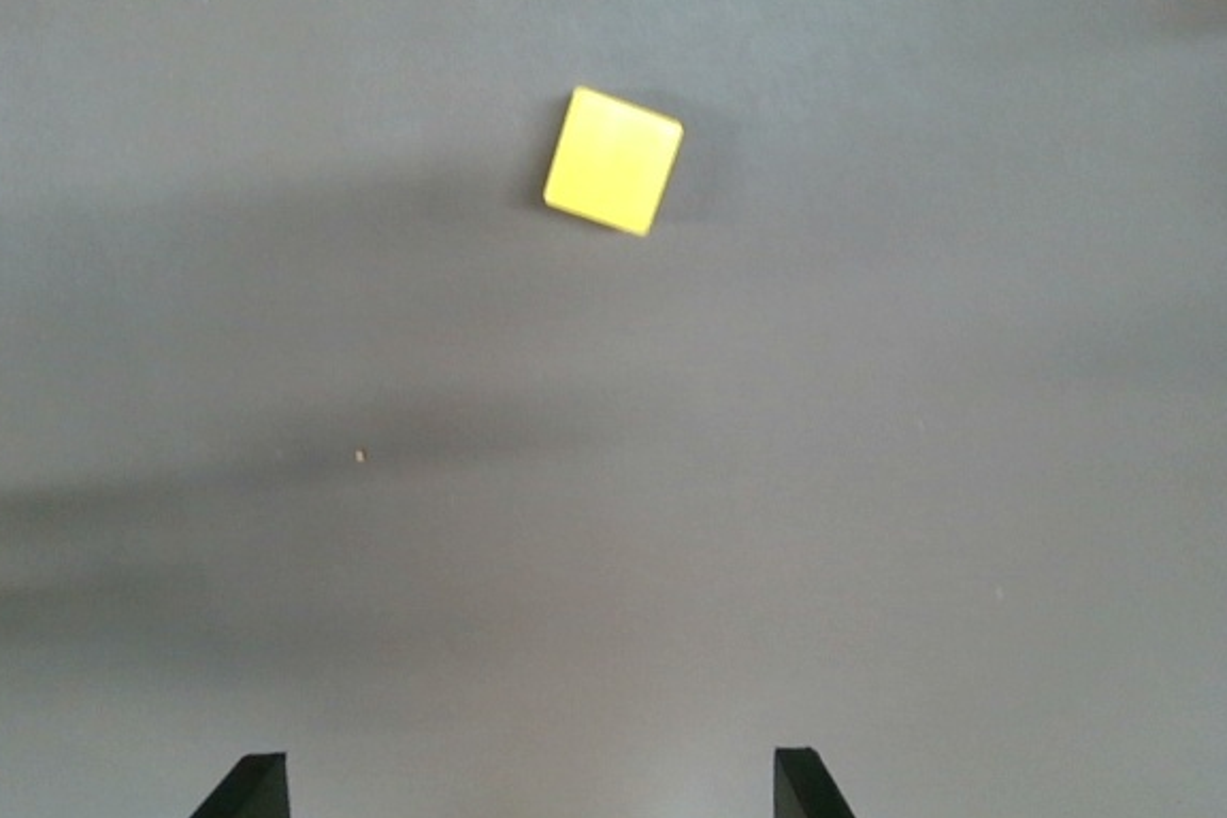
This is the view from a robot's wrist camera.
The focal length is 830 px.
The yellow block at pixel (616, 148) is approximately 50 millimetres in width.
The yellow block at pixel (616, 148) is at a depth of 355 millimetres.
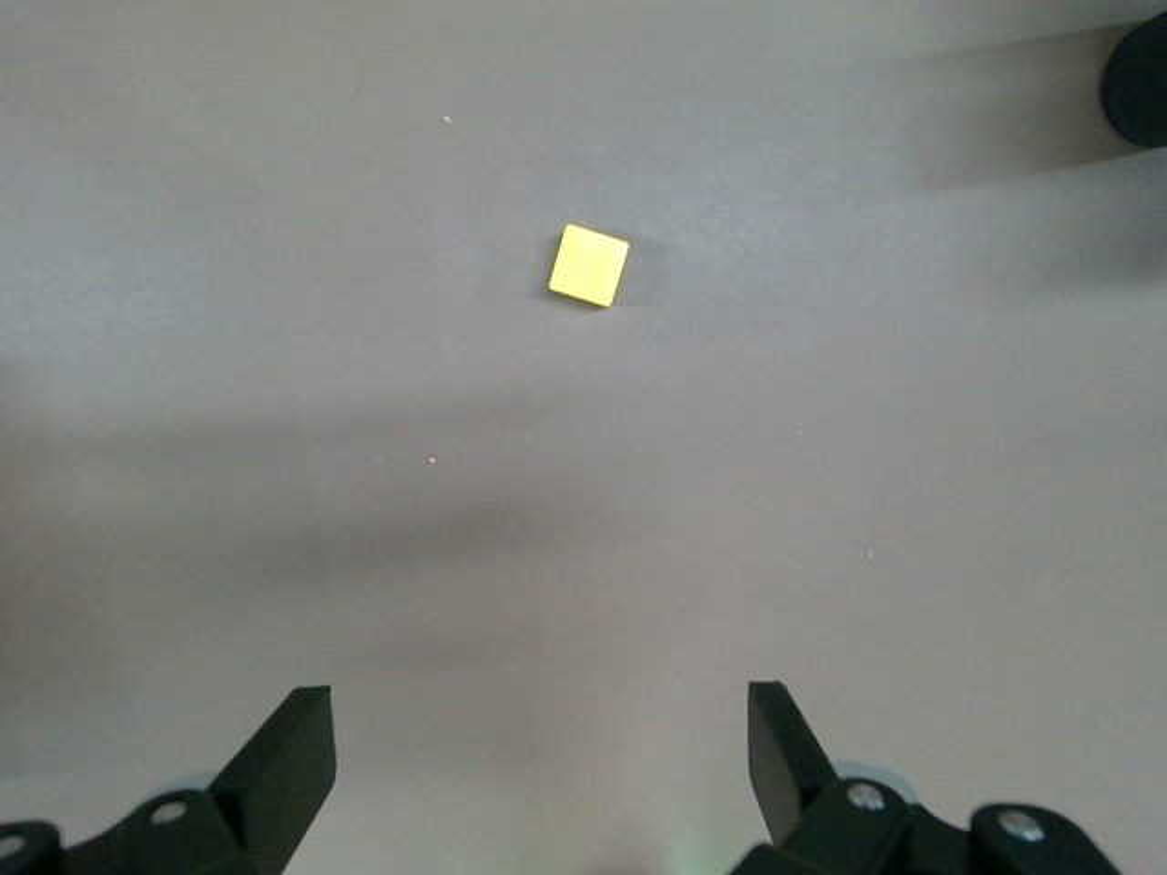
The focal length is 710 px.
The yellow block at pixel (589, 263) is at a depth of 530 millimetres.
